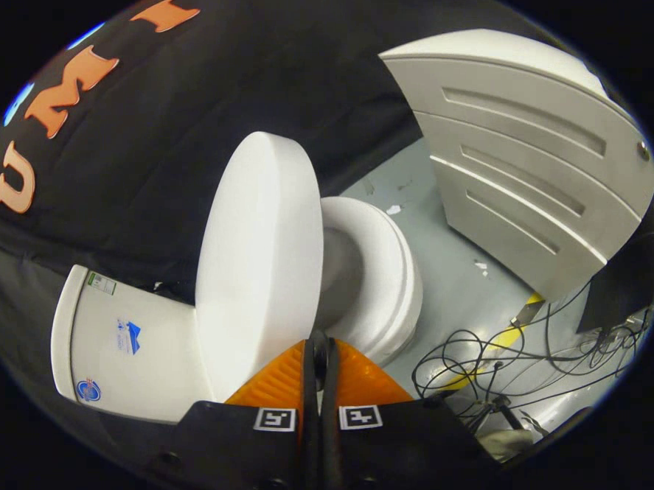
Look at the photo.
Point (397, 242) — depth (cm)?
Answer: Approximately 31.3 centimetres.
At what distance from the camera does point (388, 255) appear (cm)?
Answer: Estimated at 30.8 centimetres.
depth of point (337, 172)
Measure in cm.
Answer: Roughly 104.9 centimetres from the viewpoint.
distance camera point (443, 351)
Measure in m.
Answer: 0.560 metres from the camera.
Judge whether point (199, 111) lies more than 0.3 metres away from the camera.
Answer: Yep.
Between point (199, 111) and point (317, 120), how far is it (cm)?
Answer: roughly 43.8 centimetres
